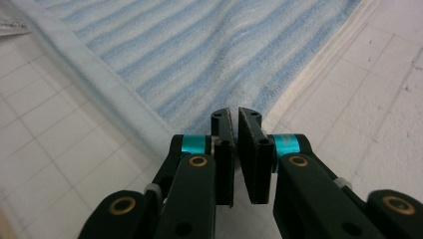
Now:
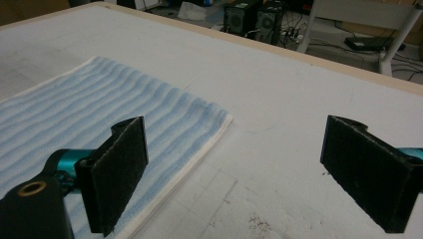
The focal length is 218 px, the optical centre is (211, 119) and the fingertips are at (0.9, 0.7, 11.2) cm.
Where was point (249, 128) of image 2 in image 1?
out of view
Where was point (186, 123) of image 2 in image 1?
out of view
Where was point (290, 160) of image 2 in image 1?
out of view
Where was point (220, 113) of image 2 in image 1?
out of view
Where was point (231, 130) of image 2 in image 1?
out of view
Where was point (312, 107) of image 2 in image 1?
out of view
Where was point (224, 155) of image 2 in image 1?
[393, 20]
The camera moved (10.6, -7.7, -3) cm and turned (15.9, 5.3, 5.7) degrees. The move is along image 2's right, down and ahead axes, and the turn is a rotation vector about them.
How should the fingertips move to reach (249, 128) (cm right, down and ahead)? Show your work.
Match in image 1: out of view, so can't triangulate
Estimated depth ≈ 25.4 cm
Right of the camera ≈ 4.5 cm
Down from the camera ≈ 1.2 cm
Offset = (right, down, depth) - fingertips = (4.5, 1.2, 25.4) - (0.9, 0.7, 11.2) = (3.6, 0.5, 14.2) cm
Would closing now pinch that exact spot? no
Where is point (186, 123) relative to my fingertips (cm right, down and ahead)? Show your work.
Match in image 1: out of view, so can't triangulate
Estimated depth ≈ 25.9 cm
Right of the camera = (x - centre x) × depth / focal length = (186 - 211) × 25.9 / 218 = -3.0 cm
Down from the camera = (y - centre y) × depth / focal length = (123 - 119) × 25.9 / 218 = 0.5 cm
Offset = (right, down, depth) - fingertips = (-3.0, 0.5, 25.9) - (0.9, 0.7, 11.2) = (-3.9, -0.2, 14.7) cm
Would closing now pinch that exact spot? no
